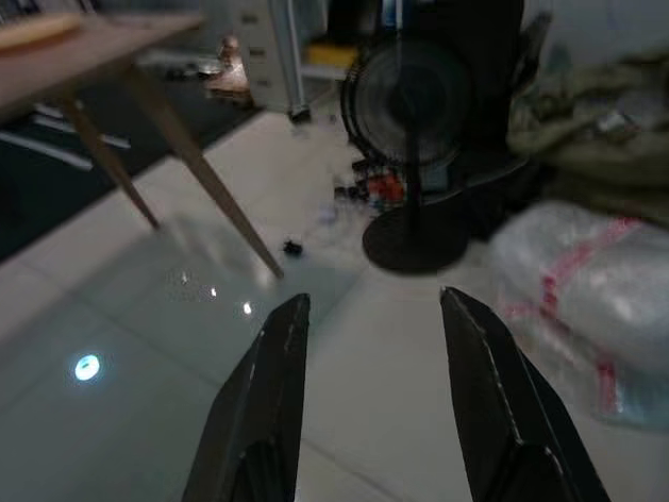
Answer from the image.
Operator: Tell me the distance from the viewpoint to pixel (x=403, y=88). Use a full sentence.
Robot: The range from the camera to pixel (x=403, y=88) is 93.9 cm.
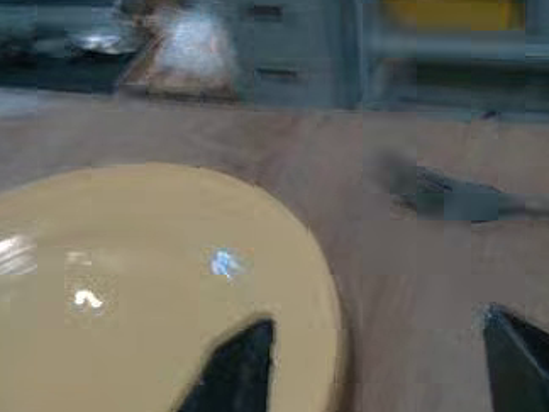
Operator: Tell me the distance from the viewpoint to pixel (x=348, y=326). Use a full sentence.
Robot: The range from the camera to pixel (x=348, y=326) is 20.9 cm.
